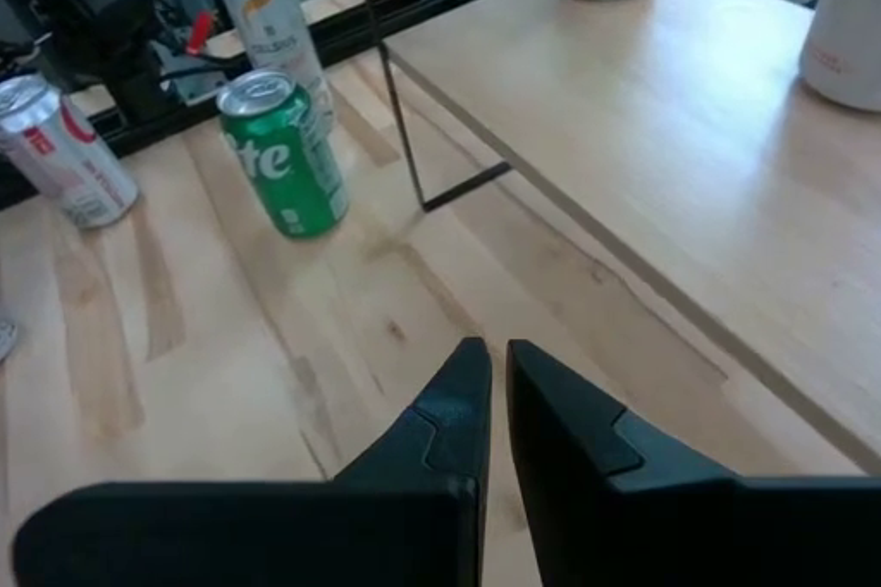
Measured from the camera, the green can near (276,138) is 37 cm away.
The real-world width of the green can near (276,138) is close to 6 cm.
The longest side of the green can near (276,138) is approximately 13 cm.
